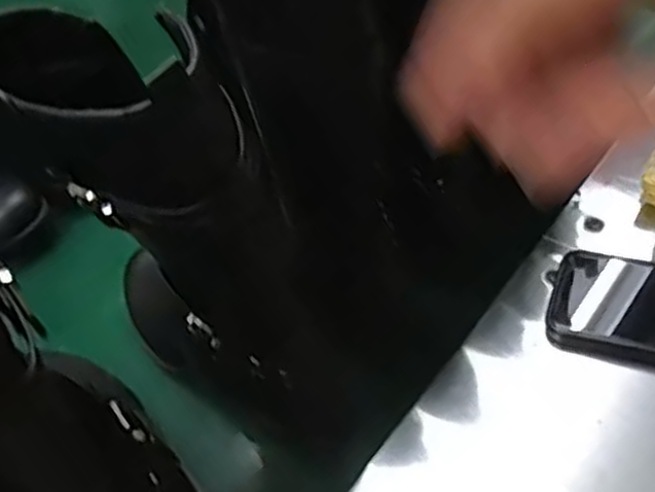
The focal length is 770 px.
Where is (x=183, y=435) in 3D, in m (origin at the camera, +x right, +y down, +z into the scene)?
(-0.103, 0.137, 0.567)

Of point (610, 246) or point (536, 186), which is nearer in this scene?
point (536, 186)

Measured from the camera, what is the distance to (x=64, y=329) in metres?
0.606

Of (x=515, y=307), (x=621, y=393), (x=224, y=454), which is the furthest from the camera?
(x=515, y=307)

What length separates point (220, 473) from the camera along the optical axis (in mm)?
555

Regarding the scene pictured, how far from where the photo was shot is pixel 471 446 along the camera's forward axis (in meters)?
0.751

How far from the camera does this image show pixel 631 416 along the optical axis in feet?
2.307

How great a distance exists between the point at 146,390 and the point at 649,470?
47.3 centimetres

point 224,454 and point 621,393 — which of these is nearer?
point 224,454

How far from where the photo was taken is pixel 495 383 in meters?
0.750

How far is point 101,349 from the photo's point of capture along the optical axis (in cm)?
59.8

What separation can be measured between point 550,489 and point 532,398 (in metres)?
0.100

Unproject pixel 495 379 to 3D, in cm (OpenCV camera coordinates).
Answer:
(16.8, 13.3, 75.4)

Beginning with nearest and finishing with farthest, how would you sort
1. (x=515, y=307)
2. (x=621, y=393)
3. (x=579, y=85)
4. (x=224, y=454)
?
(x=579, y=85) → (x=224, y=454) → (x=621, y=393) → (x=515, y=307)

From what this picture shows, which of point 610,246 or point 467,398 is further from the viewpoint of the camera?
point 467,398

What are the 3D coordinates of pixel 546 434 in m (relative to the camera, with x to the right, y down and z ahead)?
(0.215, 0.186, 0.734)

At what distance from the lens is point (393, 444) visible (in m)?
0.761

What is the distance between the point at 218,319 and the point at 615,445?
45.0cm

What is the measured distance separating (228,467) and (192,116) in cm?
32.3

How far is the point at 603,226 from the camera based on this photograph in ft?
1.958

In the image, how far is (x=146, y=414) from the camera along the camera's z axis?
0.570 meters

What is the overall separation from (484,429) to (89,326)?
381 millimetres

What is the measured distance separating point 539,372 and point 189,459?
1.152 ft
